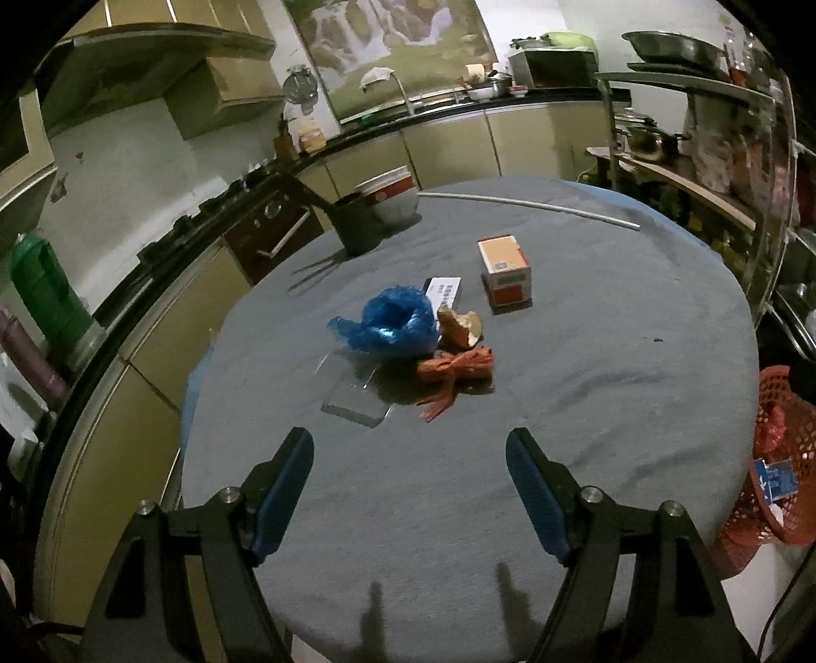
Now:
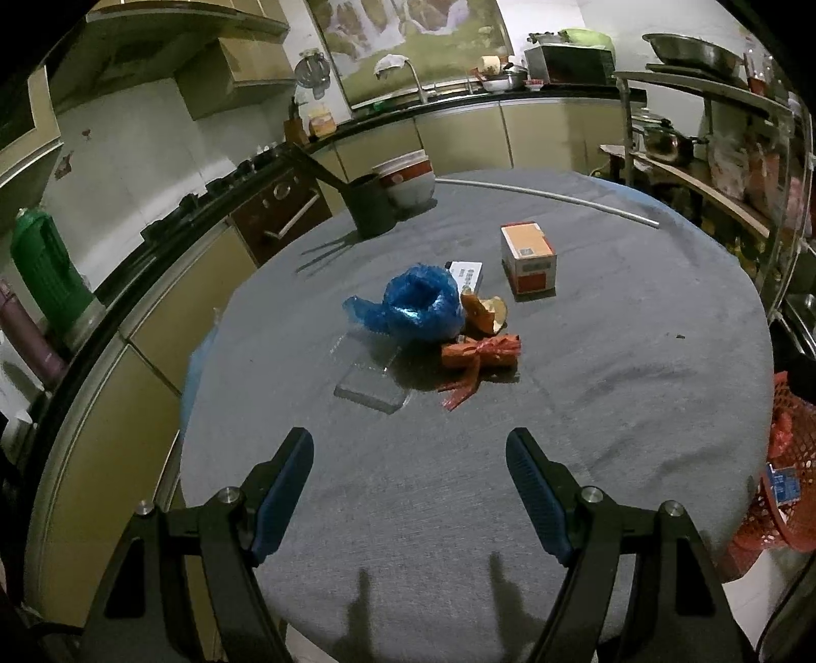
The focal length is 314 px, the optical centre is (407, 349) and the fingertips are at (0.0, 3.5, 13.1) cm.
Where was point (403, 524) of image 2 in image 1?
[383, 530]
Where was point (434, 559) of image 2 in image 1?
[413, 563]
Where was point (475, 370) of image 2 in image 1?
[450, 383]
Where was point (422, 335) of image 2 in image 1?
[398, 352]
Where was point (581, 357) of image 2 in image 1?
[555, 365]
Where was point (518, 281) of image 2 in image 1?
[495, 294]
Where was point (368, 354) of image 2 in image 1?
[352, 371]
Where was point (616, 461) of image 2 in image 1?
[589, 467]
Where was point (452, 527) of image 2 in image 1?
[429, 533]
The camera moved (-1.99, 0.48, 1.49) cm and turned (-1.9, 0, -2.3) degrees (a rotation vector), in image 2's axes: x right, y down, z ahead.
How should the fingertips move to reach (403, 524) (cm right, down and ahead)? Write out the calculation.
In image 1: (383, 530)
Lens distortion: too large to triangulate
Depth by eye ≈ 19.7 cm
Right of the camera ≈ -0.2 cm
Down from the camera ≈ 12.3 cm
Offset = (right, down, depth) - fingertips = (-0.2, 12.3, 19.7) - (0.0, 3.5, 13.1) = (-0.2, 8.8, 6.6) cm
Between the fingers? no
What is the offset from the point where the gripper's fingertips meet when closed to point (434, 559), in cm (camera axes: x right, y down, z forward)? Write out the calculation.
In image 1: (413, 563)
Lens distortion: too large to triangulate
Depth by eye ≈ 17.3 cm
Right of the camera ≈ 1.8 cm
Down from the camera ≈ 13.8 cm
Offset = (right, down, depth) - fingertips = (1.8, 13.8, 17.3) - (0.0, 3.5, 13.1) = (1.8, 10.3, 4.2) cm
Between the fingers? no
